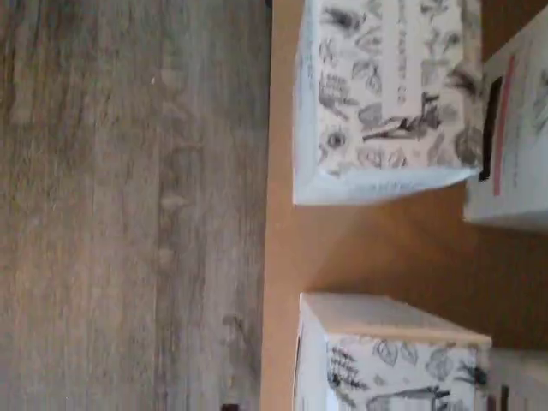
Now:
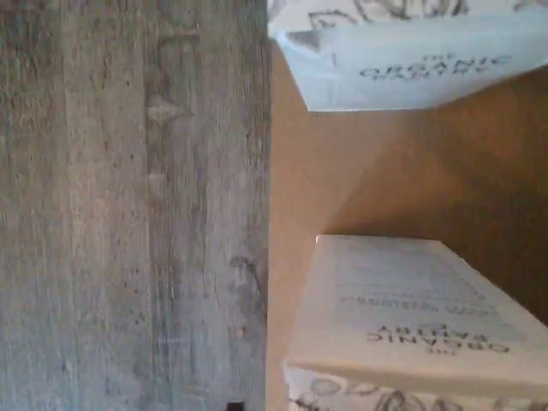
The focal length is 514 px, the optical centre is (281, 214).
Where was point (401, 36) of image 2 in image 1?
[379, 175]
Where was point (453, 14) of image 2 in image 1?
[402, 165]
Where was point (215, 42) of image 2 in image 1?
[215, 151]
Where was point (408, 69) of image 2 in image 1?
[379, 186]
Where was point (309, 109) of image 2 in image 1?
[294, 202]
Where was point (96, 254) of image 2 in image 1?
[110, 316]
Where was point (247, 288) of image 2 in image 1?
[236, 342]
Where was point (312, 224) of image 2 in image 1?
[294, 285]
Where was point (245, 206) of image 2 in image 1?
[235, 275]
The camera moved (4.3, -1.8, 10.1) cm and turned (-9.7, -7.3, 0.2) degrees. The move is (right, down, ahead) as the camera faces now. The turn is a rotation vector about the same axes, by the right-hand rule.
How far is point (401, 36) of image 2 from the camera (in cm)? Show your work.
In image 1: (379, 175)
Lens distortion: small
With the camera's turn undone = (379, 175) rotated by (9.7, 7.3, -0.2) degrees = (453, 82)
Parallax in x = 453 - 401 = 52 px
Pixels from centre = 453 - 281 = 172 px
Depth = (focal length * move right - pixels from centre * move ahead) / parallax = (514 * 4.3 - 172 * 10.1) / 52 = (2210.2 - 1737.2) / 52 = 473 / 52 = 9.1 cm
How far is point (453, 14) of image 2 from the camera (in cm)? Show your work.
In image 1: (402, 165)
Lens distortion: small
With the camera's turn undone = (402, 165) rotated by (9.7, 7.3, -0.2) degrees = (479, 70)
Parallax in y = 70 - 14 = 56 px
Pixels from centre = 70 - 214 = -144 px
Depth = (focal length * move down - pixels from centre * move ahead) / parallax = (514 * (-1.8) - (-144) * 10.1) / 56 = (-925.2 - (-1454.4)) / 56 = 529.2 / 56 = 9.5 cm
